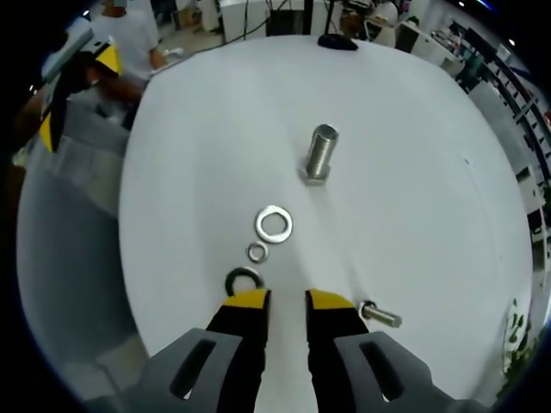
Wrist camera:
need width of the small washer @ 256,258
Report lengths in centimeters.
1.9 centimeters.
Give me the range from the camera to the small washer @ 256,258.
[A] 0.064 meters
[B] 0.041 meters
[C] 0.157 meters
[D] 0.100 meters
[C] 0.157 meters
